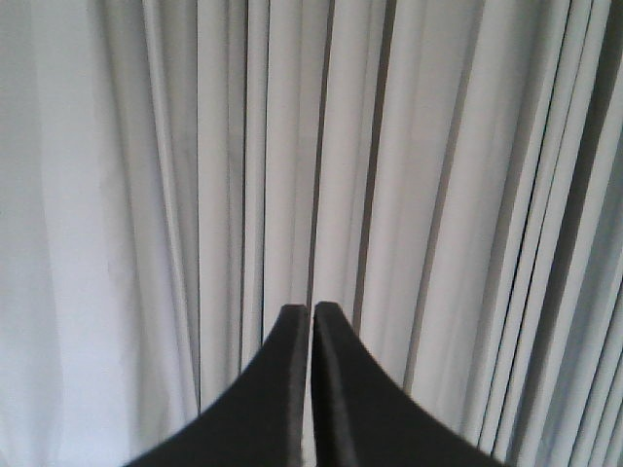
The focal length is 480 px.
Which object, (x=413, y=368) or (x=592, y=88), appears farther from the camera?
(x=413, y=368)

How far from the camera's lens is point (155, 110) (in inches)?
34.49

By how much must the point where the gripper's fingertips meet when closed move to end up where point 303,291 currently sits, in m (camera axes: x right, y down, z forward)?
(-0.023, 0.130, 0.934)

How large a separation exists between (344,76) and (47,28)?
1.636ft

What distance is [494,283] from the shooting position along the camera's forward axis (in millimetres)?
1009

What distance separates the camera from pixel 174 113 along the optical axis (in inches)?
35.50

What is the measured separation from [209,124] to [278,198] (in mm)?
190

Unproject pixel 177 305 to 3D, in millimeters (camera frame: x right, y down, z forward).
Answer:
(-285, 182, 1015)

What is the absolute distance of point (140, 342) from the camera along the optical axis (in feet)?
3.157

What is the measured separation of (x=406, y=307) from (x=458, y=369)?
19.7 centimetres

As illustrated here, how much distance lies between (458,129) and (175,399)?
0.837 metres

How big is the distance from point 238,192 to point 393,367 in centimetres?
54.2

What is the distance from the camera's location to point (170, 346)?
104.4 cm

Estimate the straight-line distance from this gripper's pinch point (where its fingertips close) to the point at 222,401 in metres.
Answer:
0.048

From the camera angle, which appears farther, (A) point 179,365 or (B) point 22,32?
(A) point 179,365

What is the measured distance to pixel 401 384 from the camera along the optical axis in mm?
1152

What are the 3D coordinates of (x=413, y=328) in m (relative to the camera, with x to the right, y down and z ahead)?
(0.224, 0.249, 1.093)

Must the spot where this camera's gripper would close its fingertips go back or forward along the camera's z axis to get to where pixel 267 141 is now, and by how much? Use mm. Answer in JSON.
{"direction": "forward", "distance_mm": 775}

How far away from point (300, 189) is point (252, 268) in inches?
7.49

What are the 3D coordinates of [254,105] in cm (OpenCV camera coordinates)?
(-10.8, -20.7, 88.5)

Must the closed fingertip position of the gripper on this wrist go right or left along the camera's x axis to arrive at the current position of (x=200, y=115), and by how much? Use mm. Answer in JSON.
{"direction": "left", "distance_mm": 207}

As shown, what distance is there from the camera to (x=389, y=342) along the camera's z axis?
3.580 ft

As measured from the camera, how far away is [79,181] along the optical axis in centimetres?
85.3

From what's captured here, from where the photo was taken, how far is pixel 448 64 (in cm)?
90.0

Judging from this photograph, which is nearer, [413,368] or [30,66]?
[30,66]
